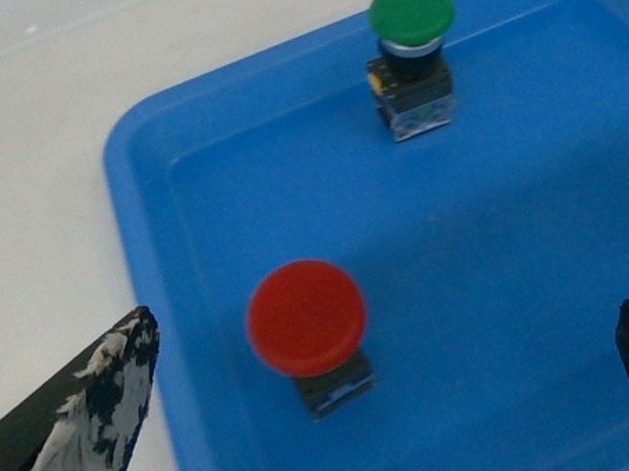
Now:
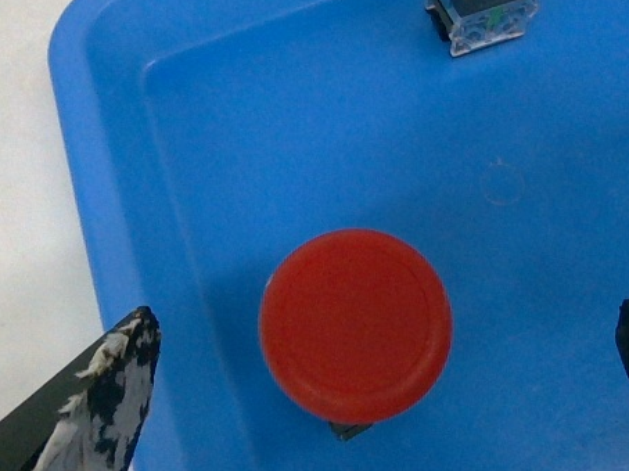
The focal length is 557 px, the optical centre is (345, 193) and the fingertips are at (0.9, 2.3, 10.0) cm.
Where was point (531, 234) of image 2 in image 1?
[458, 269]
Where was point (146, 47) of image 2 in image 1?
[171, 148]
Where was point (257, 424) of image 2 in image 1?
[258, 420]
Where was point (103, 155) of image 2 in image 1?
[144, 227]
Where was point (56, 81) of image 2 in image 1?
[108, 176]
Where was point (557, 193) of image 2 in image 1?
[477, 237]
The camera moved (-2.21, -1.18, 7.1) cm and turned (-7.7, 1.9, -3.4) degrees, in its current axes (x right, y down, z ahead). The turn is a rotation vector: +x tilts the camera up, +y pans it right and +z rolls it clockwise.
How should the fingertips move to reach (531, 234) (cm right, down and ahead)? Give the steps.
In image 1: (458, 269)
Lens distortion: small
Corrected for the turn = (458, 269) rotated by (7.7, -1.9, 3.4) degrees = (435, 199)
Disparity in x = 435 − 531 = -96 px
Pixels from centre = 435 − 345 = 90 px
Depth = (focal length × move right − pixels from centre × move ahead) ÷ disparity = (557 × (-2.21) − 90 × 7.1) ÷ (-96) = (-1230.97 − 639) ÷ (-96) = -1869.97 ÷ (-96) = 19.5 cm
Right of the camera = (x − centre x) × depth ÷ focal length = (531 − 345) × 19.5 ÷ 557 = 6.5 cm
Down from the camera = (y − centre y) × depth ÷ focal length = (234 − 193) × 19.5 ÷ 557 = 1.4 cm
From the fingertips = (right, down, depth) − fingertips = (6.5, 1.4, 19.5) − (0.9, 2.3, 10.0) = (5.6, -0.9, 9.5) cm
Between the fingers? no
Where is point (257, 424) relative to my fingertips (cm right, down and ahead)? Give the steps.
In image 1: (258, 420)
Lens distortion: small
Corrected for the turn = (258, 420) rotated by (7.7, -1.9, 3.4) degrees = (232, 332)
Disparity in y = 332 − 424 = -92 px
Pixels from centre = 332 − 193 = 139 px
Depth = (focal length × move down − pixels from centre × move ahead) ÷ disparity = (557 × (-1.18) − 139 × 7.1) ÷ (-92) = (-657.26 − 986.9) ÷ (-92) = -1644.16 ÷ (-92) = 17.9 cm
Right of the camera = (x − centre x) × depth ÷ focal length = (257 − 345) × 17.9 ÷ 557 = -2.8 cm
Down from the camera = (y − centre y) × depth ÷ focal length = (424 − 193) × 17.9 ÷ 557 = 7.4 cm
From the fingertips = (right, down, depth) − fingertips = (-2.8, 7.4, 17.9) − (0.9, 2.3, 10.0) = (-3.7, 5.1, 7.9) cm
Between the fingers? no
